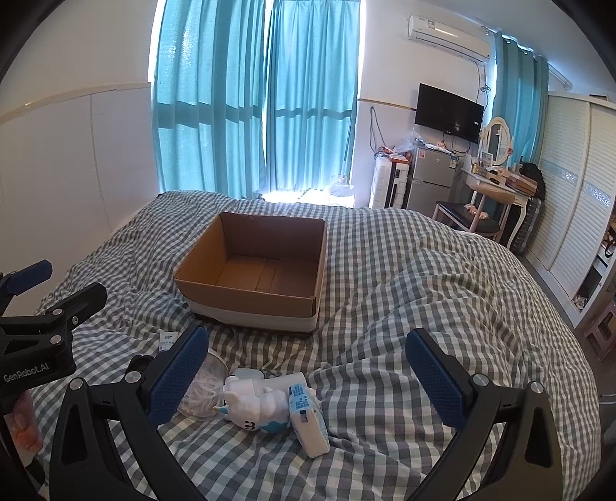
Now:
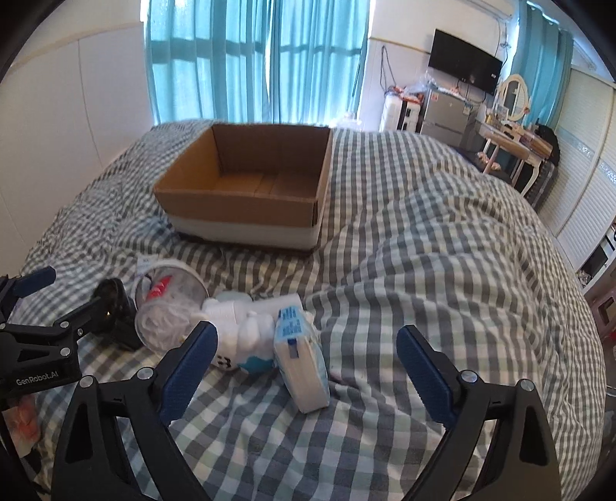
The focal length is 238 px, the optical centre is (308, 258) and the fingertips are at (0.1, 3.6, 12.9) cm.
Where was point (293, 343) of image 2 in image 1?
[304, 413]
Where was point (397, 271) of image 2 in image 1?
[381, 351]
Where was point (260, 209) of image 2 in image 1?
[268, 304]
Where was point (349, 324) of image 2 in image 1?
[342, 395]
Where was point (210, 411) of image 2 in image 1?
[241, 458]
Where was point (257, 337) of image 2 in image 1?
[275, 408]
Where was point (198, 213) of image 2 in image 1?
[214, 302]
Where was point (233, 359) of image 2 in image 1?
[257, 423]
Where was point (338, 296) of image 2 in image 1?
[334, 373]
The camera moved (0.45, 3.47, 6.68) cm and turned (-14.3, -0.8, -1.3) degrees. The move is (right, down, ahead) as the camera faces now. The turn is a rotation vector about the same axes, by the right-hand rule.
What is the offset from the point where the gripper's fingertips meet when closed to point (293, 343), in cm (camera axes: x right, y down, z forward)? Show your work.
Same point in image 1: (304, 413)
Lens distortion: too large to triangulate
Estimated depth ≈ 12.1 cm
Right of the camera ≈ -0.8 cm
Down from the camera ≈ 4.5 cm
From the fingertips = (right, down, depth) − fingertips = (-0.8, 4.5, 12.1) − (0.1, 3.6, 12.9) = (-0.9, 0.9, -0.8) cm
Between the fingers? yes
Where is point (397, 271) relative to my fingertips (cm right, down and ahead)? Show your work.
Same point in image 1: (381, 351)
Lens distortion: too large to triangulate
Estimated depth ≈ 22.6 cm
Right of the camera ≈ 9.0 cm
Down from the camera ≈ 1.2 cm
From the fingertips = (right, down, depth) − fingertips = (9.0, 1.2, 22.6) − (0.1, 3.6, 12.9) = (8.9, -2.4, 9.7) cm
Between the fingers? no
